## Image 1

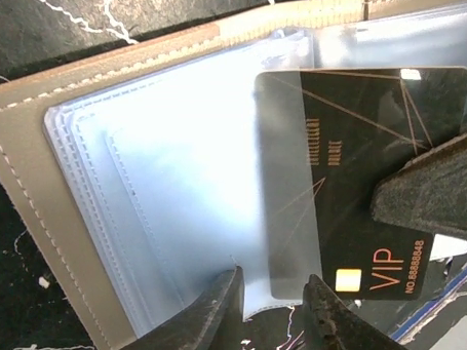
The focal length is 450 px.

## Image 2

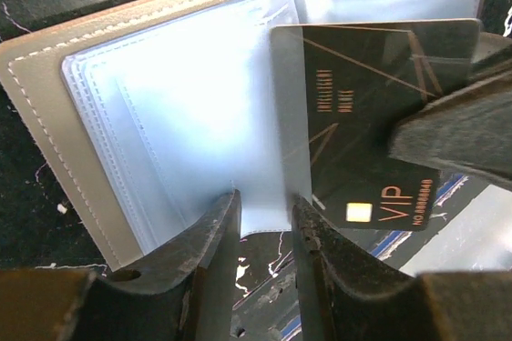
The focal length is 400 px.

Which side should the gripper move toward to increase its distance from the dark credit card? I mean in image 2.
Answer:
left
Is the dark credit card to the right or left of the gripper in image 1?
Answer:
right
